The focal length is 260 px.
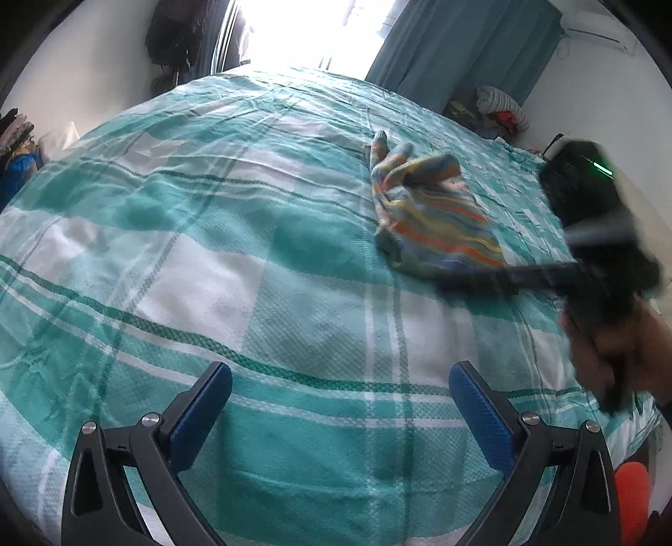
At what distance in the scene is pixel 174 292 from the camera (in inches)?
5.43

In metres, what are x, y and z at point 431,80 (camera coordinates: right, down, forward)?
(0.750, -1.710, 1.518)

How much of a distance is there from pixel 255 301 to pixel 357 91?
102.9cm

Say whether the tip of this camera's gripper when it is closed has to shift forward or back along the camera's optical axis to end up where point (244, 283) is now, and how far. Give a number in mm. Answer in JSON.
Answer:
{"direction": "forward", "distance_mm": 30}

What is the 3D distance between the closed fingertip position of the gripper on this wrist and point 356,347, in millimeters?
26

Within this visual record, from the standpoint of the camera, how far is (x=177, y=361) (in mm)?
113

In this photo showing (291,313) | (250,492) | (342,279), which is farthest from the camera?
(342,279)

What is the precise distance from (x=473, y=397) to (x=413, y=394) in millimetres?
64

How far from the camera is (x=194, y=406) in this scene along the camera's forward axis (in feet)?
0.234

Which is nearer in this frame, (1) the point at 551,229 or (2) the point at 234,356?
(2) the point at 234,356

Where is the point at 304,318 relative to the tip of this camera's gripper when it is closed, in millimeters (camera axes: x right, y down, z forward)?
(-21, -16, 27)

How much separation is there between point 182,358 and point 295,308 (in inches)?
2.97

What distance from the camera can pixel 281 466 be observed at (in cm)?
9.7

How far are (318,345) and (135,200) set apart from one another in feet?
0.709

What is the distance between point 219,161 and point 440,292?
0.869 ft

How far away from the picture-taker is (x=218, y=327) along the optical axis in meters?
0.134

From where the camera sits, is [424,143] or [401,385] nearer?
[401,385]

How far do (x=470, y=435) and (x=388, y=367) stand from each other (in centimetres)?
7.5

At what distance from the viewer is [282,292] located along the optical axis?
165 mm

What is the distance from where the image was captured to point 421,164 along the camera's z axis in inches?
10.86

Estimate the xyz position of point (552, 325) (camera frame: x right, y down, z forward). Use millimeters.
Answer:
(284, 50, 257)

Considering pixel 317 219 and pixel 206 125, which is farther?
pixel 206 125

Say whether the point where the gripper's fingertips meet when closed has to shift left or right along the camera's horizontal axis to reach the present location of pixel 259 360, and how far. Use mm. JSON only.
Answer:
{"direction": "left", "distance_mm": 43}

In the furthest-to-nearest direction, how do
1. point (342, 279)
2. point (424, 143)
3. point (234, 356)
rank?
point (424, 143)
point (342, 279)
point (234, 356)

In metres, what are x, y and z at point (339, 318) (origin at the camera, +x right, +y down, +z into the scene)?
(0.000, 0.020, 0.164)

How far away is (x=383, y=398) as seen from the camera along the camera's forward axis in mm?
137

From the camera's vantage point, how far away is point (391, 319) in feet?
0.581
